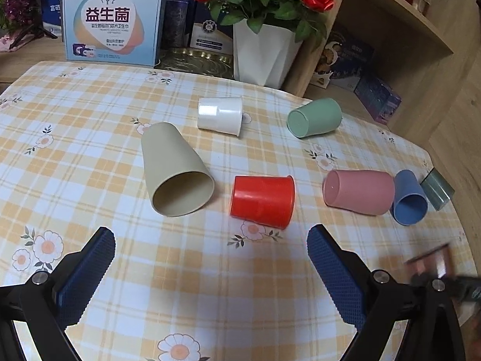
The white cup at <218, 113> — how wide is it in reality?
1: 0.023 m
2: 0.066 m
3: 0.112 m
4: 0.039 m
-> 2: 0.066 m
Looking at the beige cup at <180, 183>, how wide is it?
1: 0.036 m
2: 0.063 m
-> 2: 0.063 m
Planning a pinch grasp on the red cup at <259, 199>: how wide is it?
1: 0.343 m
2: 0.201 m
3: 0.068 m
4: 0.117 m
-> 3: 0.068 m
